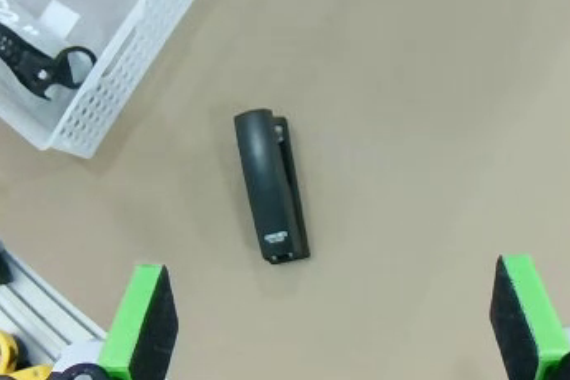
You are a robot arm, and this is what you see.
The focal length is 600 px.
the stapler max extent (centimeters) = 12
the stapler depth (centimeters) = 44
